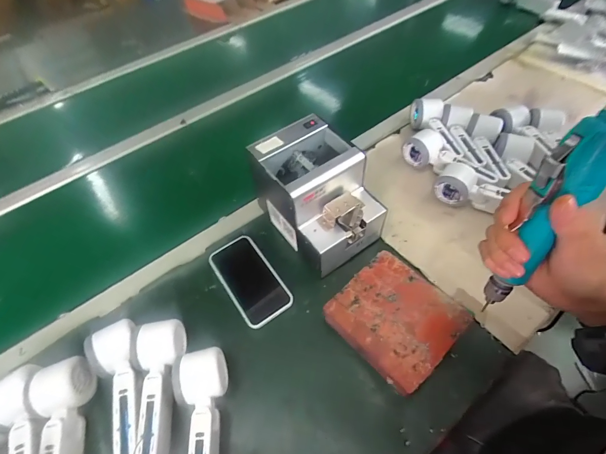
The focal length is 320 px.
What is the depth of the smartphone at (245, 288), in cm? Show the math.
Edges: (226, 244), (275, 317)
Physical size parallel to the image plane ≈ 13.4 cm
Apparent size = √((275 - 226)² + (317 - 244)²) = 88 px
Distance from the camera = focal length × physical size / apparent size = 320 × 13.4 / 88 = 48.7 cm
